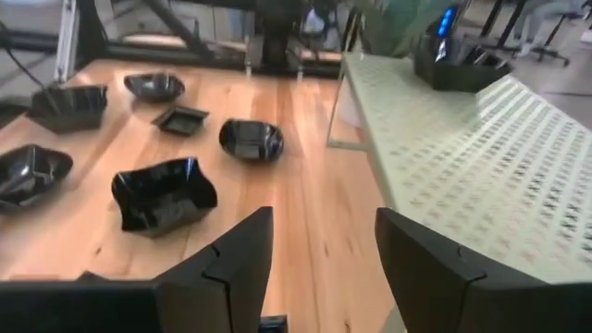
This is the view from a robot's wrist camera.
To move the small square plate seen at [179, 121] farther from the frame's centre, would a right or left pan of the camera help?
Right
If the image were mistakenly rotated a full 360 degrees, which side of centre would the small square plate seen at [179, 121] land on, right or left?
Left
